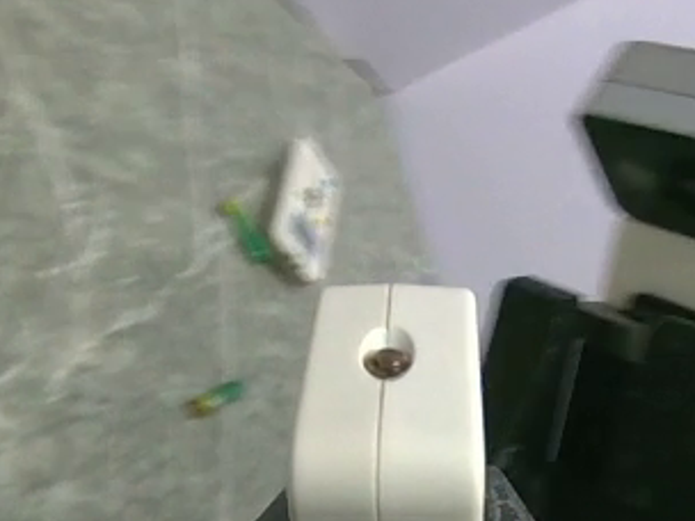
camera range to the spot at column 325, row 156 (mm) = 777
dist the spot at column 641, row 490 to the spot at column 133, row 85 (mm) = 422
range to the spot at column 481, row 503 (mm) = 85
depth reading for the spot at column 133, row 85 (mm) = 548
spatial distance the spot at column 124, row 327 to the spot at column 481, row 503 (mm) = 378
